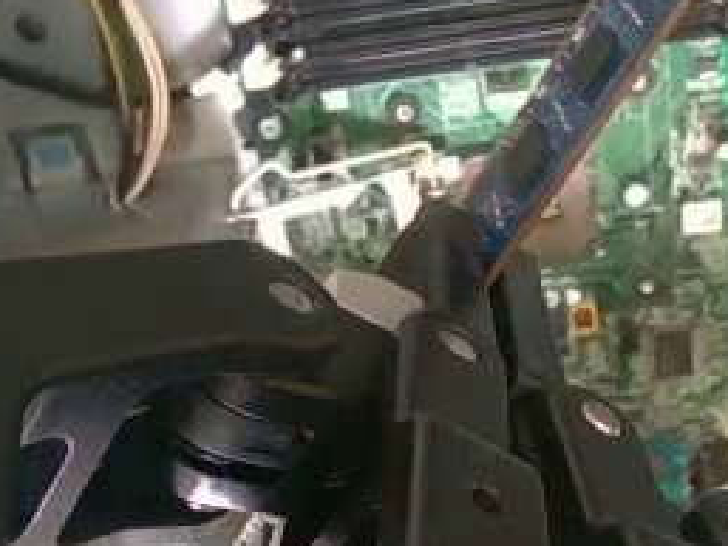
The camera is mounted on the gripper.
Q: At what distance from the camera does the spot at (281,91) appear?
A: 35.4 cm
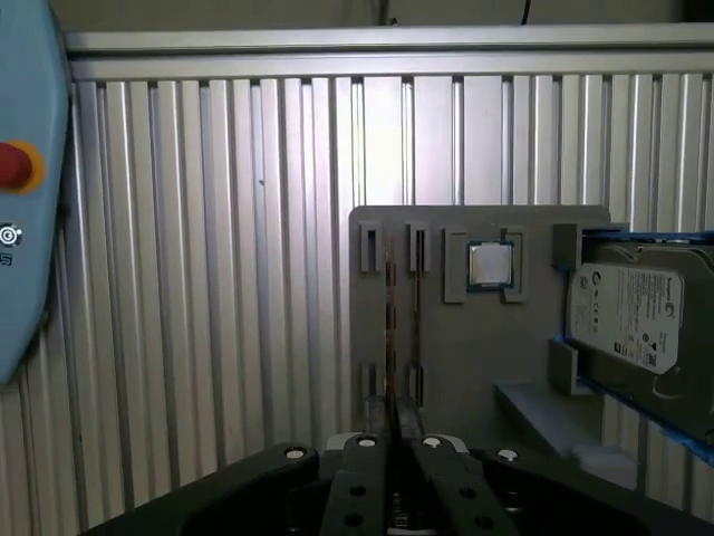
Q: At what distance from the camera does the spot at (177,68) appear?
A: 33.7 cm
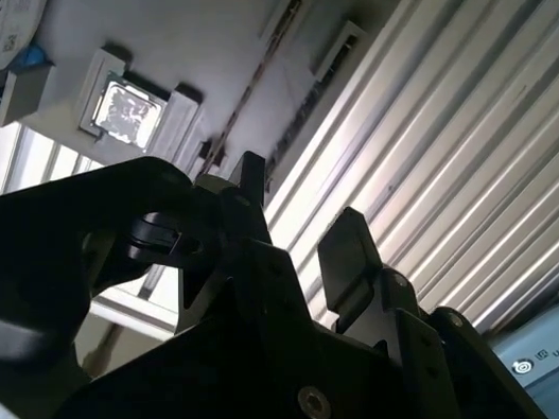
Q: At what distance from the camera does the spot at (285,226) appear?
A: 31.3 cm
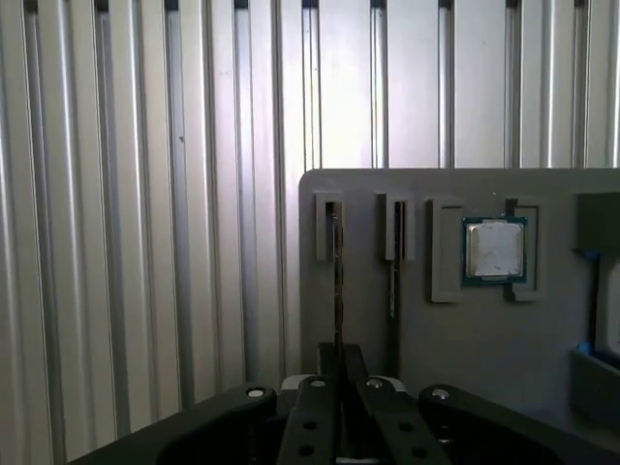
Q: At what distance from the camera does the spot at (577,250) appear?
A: 21.9 cm
